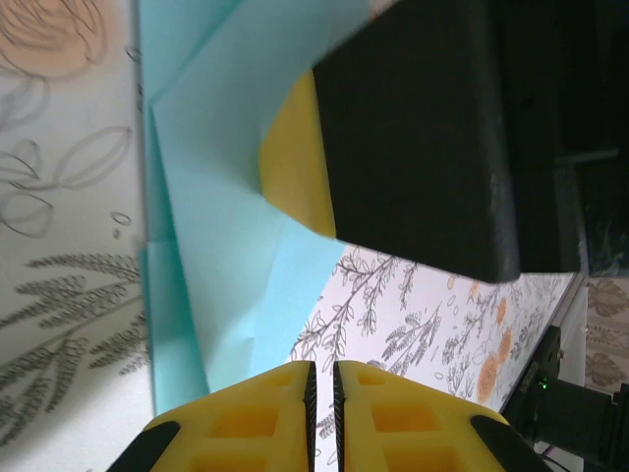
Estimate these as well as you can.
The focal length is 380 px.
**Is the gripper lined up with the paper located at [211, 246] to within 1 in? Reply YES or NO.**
NO

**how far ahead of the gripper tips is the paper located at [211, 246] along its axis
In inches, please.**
About 1.2 in

